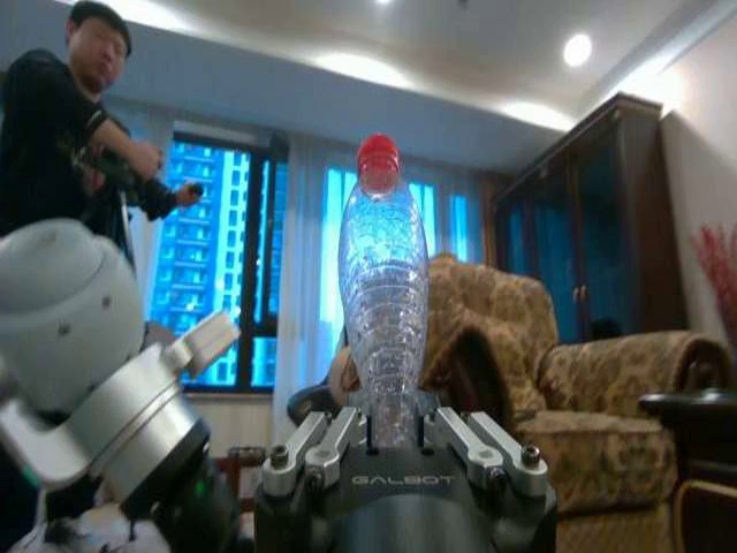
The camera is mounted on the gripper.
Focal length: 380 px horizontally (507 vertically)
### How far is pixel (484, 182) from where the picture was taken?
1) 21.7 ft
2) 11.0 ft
2

